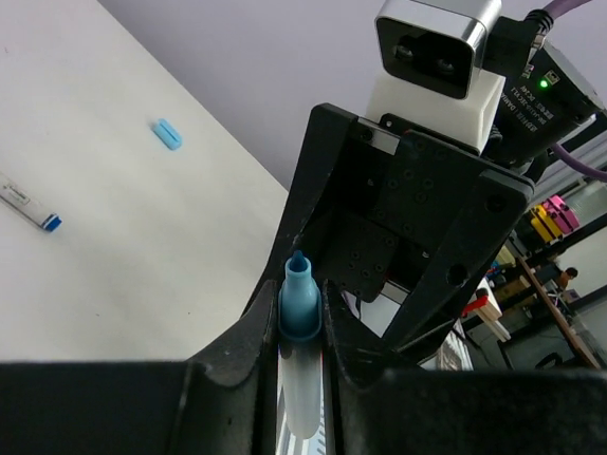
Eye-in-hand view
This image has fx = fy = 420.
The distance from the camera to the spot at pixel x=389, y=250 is 22 centimetres.
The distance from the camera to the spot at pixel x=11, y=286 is 31 centimetres.
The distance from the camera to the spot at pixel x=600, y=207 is 458 centimetres.
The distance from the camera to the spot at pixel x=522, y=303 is 418 centimetres.
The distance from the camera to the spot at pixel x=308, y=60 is 76 centimetres.
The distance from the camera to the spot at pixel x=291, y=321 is 12 centimetres.
